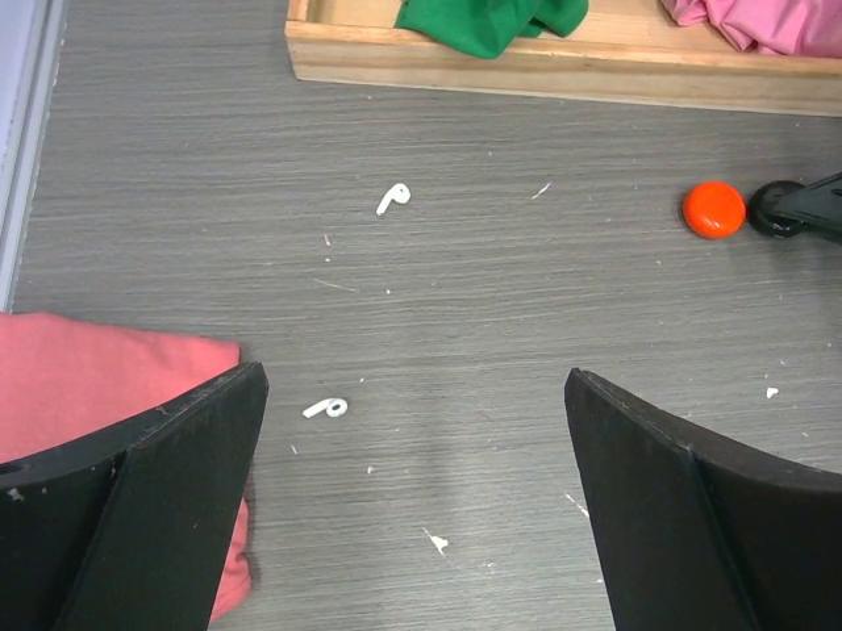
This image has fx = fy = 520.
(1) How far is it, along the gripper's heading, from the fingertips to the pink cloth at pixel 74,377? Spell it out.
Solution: one hundred four millimetres
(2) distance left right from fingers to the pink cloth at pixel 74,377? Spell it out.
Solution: left two hundred thirty-two millimetres
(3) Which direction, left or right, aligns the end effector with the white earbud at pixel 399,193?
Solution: left
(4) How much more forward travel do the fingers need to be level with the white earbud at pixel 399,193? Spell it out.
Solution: two hundred sixty-nine millimetres
